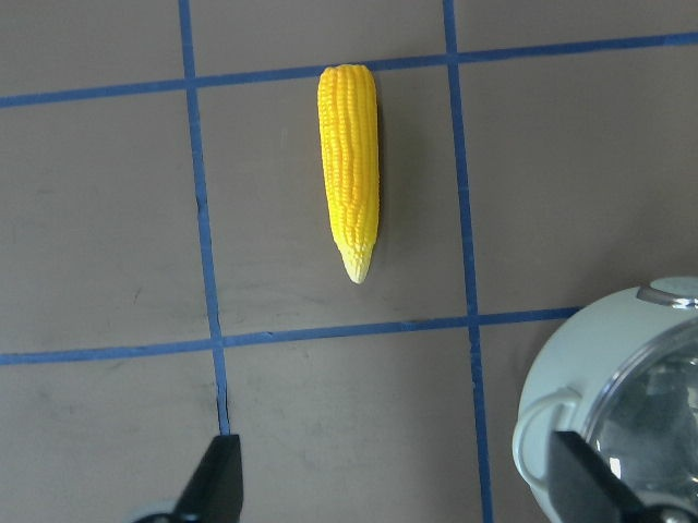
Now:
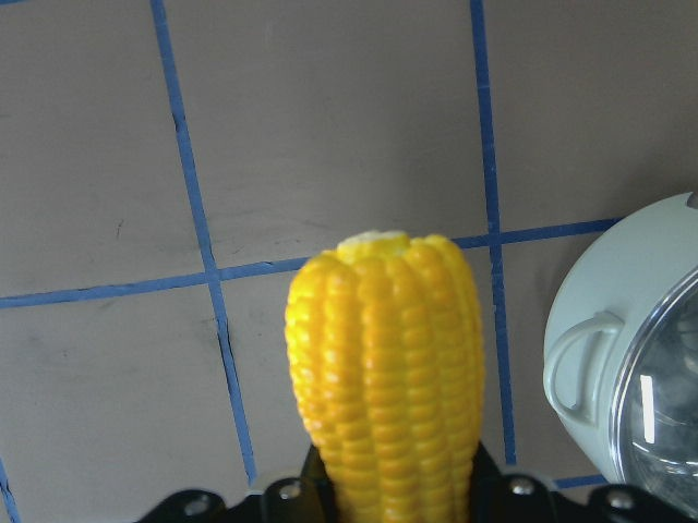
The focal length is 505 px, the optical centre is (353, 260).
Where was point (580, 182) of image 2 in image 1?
[548, 274]
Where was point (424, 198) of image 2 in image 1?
[412, 281]
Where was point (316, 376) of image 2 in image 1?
moved
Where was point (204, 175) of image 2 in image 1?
[218, 252]
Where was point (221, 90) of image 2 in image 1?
[240, 181]
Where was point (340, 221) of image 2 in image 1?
[336, 298]
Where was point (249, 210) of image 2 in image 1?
[255, 285]
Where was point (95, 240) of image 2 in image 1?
[113, 304]
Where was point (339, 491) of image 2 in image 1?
moved
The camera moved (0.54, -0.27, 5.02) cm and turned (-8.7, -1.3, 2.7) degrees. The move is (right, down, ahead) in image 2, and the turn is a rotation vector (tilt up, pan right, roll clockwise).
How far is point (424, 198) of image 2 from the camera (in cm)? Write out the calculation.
Match in image 1: (412, 281)
Lens distortion: small
With the camera's turn undone = (412, 281) rotated by (8.7, 1.3, -2.7) degrees = (423, 201)
Disparity in y = 201 - 198 = 3 px, too small to triangulate
Estimated depth ~ 41.1 cm
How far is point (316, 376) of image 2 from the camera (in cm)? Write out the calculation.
Match in image 1: it moved, so can't triangulate
Estimated depth ~ 11.2 cm
